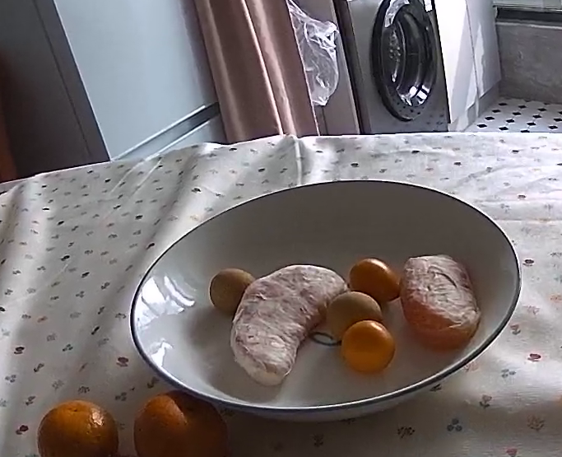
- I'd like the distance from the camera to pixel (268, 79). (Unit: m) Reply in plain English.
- Looking through the camera, pixel (268, 79) is about 1.368 m away.
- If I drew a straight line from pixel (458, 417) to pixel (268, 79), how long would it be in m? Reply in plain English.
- Between pixel (458, 417) and pixel (268, 79), the distance is 1.184 m.
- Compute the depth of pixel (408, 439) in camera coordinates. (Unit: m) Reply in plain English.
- From the viewpoint of this photo, pixel (408, 439) is 0.262 m away.
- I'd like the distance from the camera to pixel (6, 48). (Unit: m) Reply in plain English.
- The depth at pixel (6, 48) is 1.135 m.
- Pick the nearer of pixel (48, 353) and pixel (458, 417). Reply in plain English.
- Of the two, pixel (48, 353) and pixel (458, 417), the one nearest the camera is pixel (458, 417).
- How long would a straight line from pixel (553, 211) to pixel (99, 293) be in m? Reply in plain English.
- The Euclidean distance from pixel (553, 211) to pixel (99, 293) measures 0.331 m.
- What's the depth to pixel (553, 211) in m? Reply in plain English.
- Seen from the camera, pixel (553, 211) lies at a depth of 0.410 m.
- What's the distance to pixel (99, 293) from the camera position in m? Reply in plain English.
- From the viewpoint of this photo, pixel (99, 293) is 0.423 m away.
